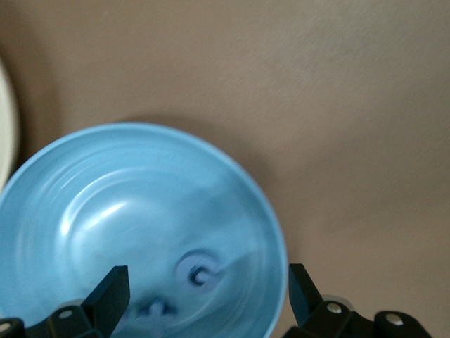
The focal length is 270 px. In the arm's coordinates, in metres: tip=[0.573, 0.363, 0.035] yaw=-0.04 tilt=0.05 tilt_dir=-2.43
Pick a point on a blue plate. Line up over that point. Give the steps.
Blue plate: pixel (84, 183)
Where the gripper would land: (212, 245)
Offset right in the picture: about -0.089 m
Offset up in the picture: about 0.047 m
Picture right, in the arm's axes = (cos(yaw), sin(yaw)) = (cos(-0.04), sin(-0.04)) = (0.999, -0.040)
Picture up, in the arm's axes = (-sin(yaw), cos(yaw)) = (0.040, 0.999)
Move = offset right * picture right + offset up * picture up = -0.089 * (0.999, -0.040) + 0.047 * (0.040, 0.999) = (-0.087, 0.051) m
New position = tip + move = (0.573, 0.363) + (-0.087, 0.051) = (0.486, 0.414) m
Distance to move = sqrt((-0.087)^2 + 0.051^2) = 0.101 m
Lined up before the move (within 0.02 m)? 0.101 >= 0.02, so no
